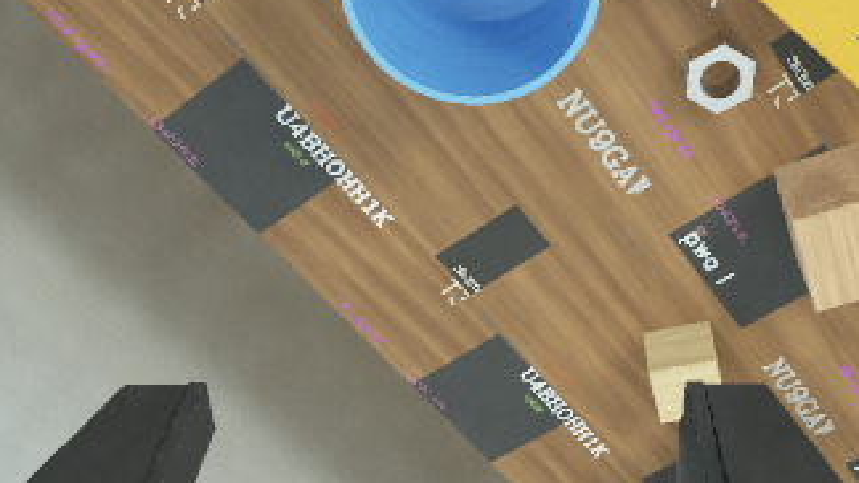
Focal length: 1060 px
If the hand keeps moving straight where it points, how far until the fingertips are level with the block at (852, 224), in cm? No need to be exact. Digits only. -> 26
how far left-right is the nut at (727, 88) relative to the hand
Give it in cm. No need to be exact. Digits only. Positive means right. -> 9
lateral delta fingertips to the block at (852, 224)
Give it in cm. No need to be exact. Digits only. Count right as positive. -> 14
